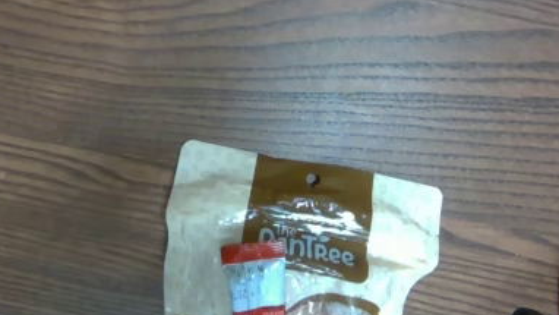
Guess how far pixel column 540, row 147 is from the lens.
Around 29.4 centimetres.
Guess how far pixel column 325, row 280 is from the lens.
Around 25.5 centimetres.
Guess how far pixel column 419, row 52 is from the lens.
Around 28.5 centimetres.
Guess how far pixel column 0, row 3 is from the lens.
Around 26.2 centimetres.
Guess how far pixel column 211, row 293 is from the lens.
Around 25.6 centimetres.
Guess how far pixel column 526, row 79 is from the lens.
Around 29.1 centimetres.
